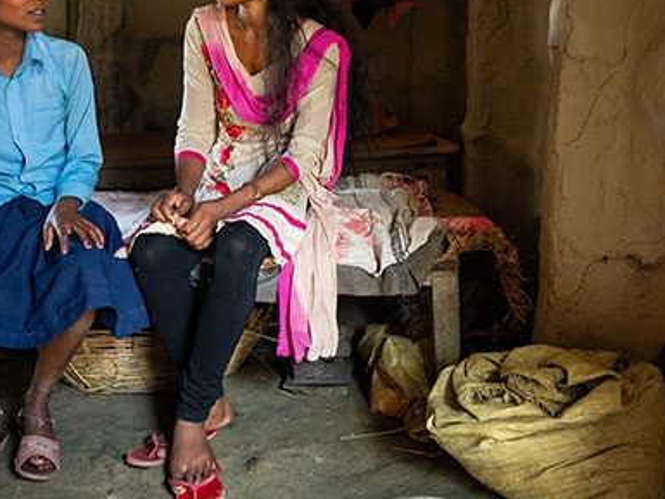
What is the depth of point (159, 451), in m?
2.346
